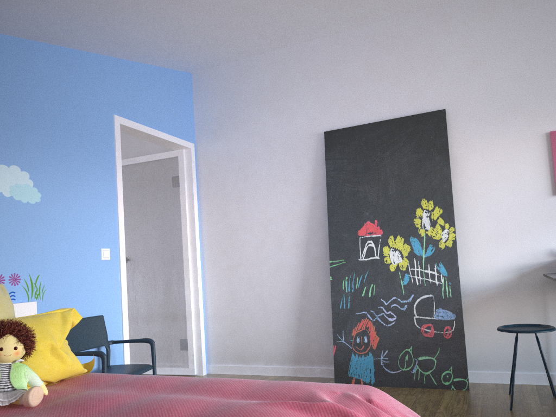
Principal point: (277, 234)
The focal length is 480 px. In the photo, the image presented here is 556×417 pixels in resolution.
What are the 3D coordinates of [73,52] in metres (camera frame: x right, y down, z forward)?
(-1.40, -1.24, 3.28)

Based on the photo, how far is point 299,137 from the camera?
4.11m

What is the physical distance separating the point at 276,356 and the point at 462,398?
1.59 metres

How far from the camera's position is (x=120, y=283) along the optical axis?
3486 mm

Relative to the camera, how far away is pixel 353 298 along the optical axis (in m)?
3.69

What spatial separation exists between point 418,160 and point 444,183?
0.27 meters

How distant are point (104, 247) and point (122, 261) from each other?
0.19 metres

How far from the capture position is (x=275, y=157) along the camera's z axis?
4.20 meters

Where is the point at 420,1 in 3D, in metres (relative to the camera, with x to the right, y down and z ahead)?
(1.04, -1.70, 3.50)

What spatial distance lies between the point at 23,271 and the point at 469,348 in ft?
9.87

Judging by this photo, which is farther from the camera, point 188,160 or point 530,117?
point 188,160

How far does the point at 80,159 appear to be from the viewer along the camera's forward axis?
325 centimetres

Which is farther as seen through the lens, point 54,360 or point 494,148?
point 494,148

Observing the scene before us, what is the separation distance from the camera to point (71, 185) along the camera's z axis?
10.4ft

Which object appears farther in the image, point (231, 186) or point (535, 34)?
point (231, 186)

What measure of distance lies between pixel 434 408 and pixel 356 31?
2917 mm

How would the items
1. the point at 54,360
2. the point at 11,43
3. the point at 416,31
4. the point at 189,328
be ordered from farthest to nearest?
1. the point at 189,328
2. the point at 416,31
3. the point at 11,43
4. the point at 54,360

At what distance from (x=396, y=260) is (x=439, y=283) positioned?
0.35m

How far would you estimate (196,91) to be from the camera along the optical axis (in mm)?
4574

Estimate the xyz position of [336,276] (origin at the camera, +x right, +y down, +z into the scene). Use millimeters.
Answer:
(457, 322, 3766)

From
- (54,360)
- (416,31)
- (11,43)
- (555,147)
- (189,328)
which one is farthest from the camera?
(189,328)

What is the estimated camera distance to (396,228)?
3.62 metres

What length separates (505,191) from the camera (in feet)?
11.2
